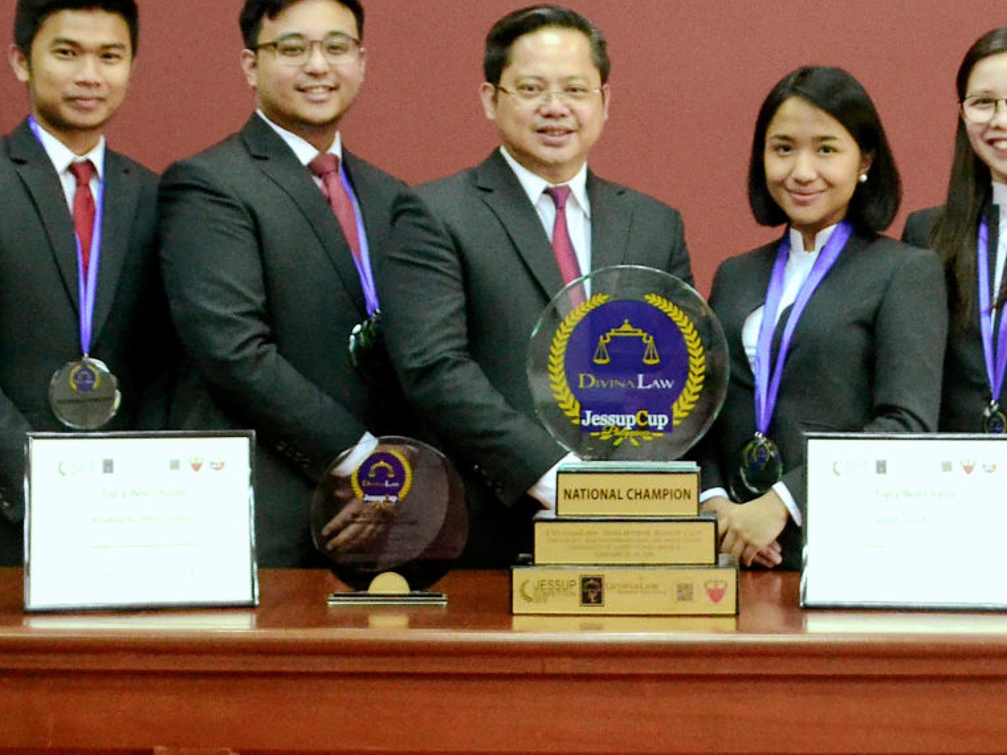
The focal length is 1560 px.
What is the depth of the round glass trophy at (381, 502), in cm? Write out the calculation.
Edges: (312, 513), (468, 513)
True size ≈ 18.2 cm
Apparent size = 468 - 312 = 156 px
Depth = focal length × true size / apparent size = 1560 × 18.2 / 156 = 182.0 cm
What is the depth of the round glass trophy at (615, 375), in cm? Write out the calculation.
Edges: (525, 366), (728, 365)
True size ≈ 24.2 cm
Apparent size = √((728 - 525)² + (366 - 365)²) = 203 px
Depth = focal length × true size / apparent size = 1560 × 24.2 / 203 = 186.0 cm
